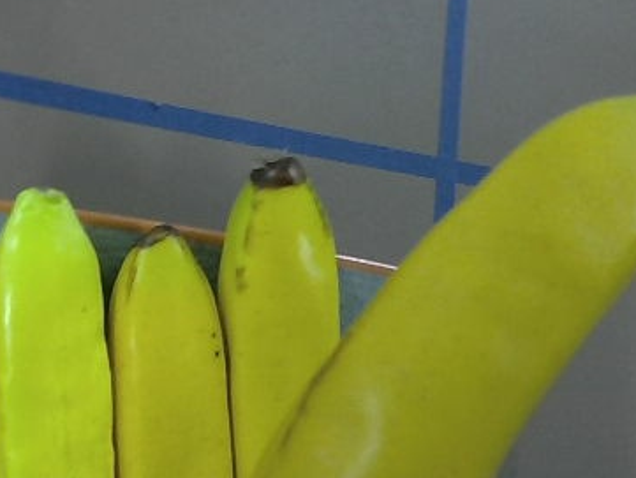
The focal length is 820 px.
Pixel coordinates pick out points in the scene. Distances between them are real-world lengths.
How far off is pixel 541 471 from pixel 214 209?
192mm

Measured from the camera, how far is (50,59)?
305mm

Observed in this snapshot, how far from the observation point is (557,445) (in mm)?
385

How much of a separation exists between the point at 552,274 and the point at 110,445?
5.74 inches

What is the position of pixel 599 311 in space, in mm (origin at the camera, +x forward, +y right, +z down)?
(139, 46, 12)

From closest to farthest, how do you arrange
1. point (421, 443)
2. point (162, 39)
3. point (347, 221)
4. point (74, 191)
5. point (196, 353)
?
point (421, 443), point (196, 353), point (74, 191), point (162, 39), point (347, 221)

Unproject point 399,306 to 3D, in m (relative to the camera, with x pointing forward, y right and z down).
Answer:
(0.136, 0.013, 0.011)

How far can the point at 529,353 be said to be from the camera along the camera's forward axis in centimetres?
13.2

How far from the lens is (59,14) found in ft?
1.013

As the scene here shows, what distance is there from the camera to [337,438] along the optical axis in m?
0.124

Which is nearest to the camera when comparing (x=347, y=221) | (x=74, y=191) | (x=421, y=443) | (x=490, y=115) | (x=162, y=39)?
(x=421, y=443)

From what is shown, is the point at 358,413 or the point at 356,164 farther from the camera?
the point at 356,164

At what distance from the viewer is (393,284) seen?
14.2 centimetres

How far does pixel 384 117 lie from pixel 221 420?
173 mm

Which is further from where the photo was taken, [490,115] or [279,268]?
[490,115]

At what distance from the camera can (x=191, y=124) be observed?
1.071 feet

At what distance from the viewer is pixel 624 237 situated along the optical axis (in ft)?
0.454

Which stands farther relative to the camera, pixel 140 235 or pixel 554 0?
pixel 554 0

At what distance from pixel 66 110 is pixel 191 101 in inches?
1.98

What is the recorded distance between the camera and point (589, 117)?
15.2cm

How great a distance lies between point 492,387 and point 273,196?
11.8cm

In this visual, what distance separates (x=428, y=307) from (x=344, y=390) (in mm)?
19

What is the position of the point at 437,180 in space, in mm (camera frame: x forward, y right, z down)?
(373, 53, -26)
